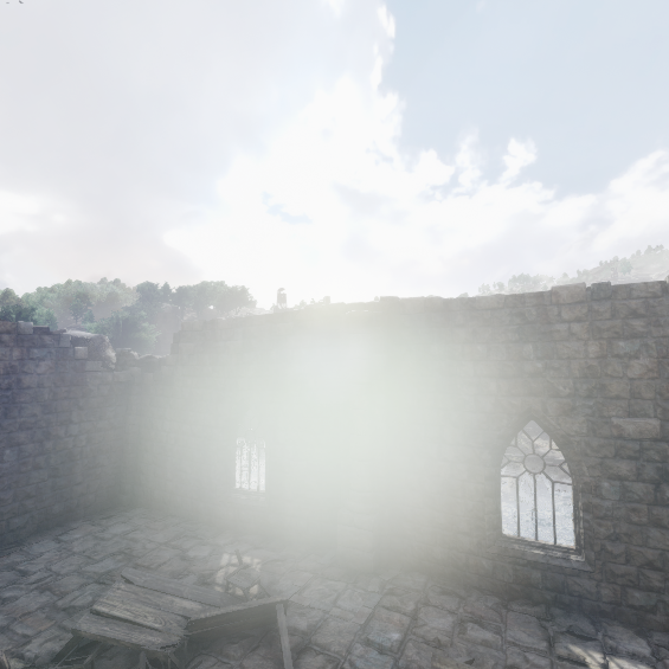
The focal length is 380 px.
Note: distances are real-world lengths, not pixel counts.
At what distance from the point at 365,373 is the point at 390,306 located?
196 cm

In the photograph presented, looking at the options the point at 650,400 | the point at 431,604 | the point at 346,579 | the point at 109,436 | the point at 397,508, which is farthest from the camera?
the point at 109,436

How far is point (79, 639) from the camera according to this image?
6.80 metres

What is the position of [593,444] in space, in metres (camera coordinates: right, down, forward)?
(5.53, 2.36, 8.14)

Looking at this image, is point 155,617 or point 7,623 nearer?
point 155,617

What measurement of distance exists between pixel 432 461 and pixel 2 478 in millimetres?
12282

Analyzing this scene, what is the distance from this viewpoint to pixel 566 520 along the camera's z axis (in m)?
26.1

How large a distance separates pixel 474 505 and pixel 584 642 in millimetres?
2889

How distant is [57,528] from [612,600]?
15.2 m

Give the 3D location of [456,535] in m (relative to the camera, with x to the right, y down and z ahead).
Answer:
(2.95, 4.88, 9.27)

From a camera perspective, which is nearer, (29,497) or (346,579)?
(346,579)

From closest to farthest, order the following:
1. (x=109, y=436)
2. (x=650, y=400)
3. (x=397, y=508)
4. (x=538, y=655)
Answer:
(x=538, y=655)
(x=650, y=400)
(x=397, y=508)
(x=109, y=436)

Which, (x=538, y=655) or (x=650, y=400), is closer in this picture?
(x=538, y=655)

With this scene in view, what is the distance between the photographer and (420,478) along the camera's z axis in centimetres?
977

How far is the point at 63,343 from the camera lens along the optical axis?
12619mm

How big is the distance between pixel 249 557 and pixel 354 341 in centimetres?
658

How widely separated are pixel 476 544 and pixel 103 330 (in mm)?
69410

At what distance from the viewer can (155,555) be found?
421 inches

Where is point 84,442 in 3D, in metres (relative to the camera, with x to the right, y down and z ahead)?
(-8.63, 3.74, 13.15)

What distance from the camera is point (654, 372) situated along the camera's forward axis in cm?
781

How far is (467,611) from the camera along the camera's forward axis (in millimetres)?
8119

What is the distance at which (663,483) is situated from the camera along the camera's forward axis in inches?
300

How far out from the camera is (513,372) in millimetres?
8971
